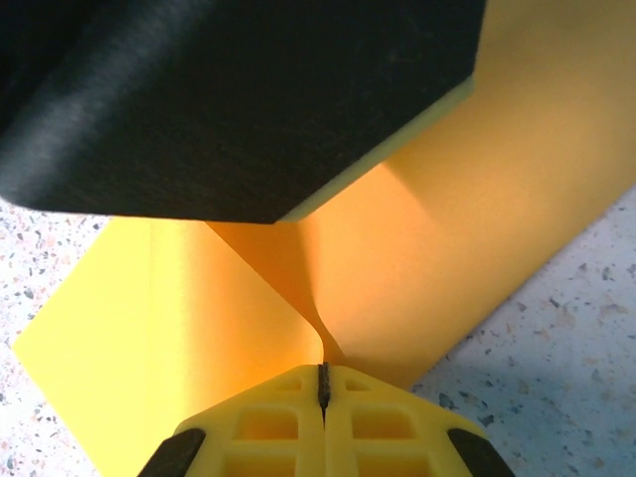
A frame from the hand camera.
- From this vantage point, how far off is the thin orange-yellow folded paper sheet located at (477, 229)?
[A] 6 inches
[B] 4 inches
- B
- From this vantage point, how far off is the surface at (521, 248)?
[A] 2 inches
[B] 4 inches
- B
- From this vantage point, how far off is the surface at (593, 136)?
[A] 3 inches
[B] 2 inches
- A
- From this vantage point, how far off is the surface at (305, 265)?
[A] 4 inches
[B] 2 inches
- A
